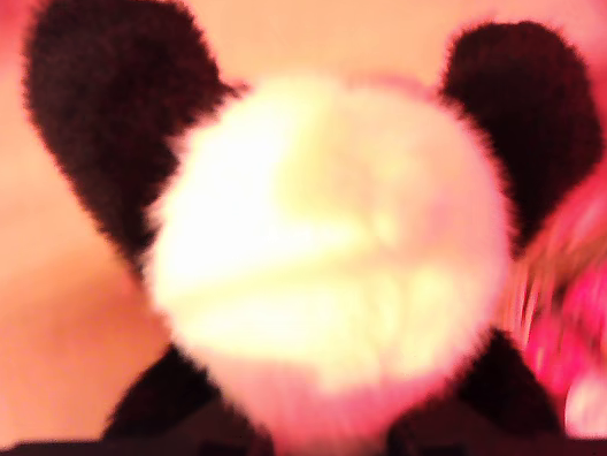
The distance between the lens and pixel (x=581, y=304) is thirty-three centimetres.
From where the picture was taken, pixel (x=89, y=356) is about thirty-eight centimetres away.
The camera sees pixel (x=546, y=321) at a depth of thirty-two centimetres.
